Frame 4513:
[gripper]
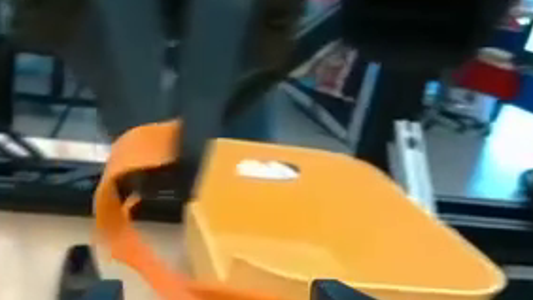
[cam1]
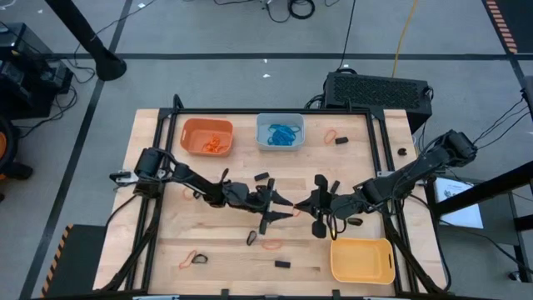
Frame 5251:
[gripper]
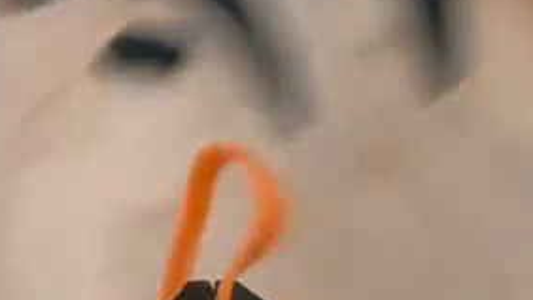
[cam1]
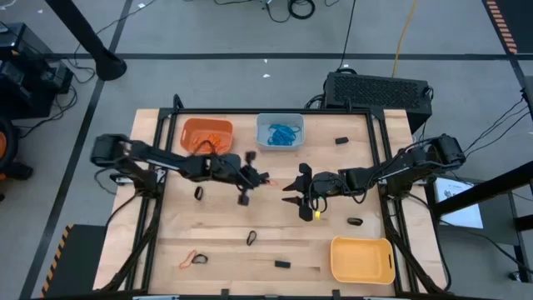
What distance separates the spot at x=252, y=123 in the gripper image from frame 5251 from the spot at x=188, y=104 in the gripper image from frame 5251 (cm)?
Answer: I get 4.2 cm.
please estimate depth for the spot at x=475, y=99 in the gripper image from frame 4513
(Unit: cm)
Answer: Roughly 434.3 cm.
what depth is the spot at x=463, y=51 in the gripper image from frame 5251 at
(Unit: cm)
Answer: 33.9 cm, roughly.
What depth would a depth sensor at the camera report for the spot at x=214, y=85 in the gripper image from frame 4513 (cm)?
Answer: The spot at x=214, y=85 in the gripper image from frame 4513 sits about 10.6 cm away.
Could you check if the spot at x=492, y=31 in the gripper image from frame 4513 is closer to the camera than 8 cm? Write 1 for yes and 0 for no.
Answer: 0
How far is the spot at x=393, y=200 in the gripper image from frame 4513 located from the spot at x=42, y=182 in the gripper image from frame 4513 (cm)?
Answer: 25.7 cm or so.
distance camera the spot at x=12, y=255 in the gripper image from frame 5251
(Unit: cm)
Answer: 28.6 cm or so.
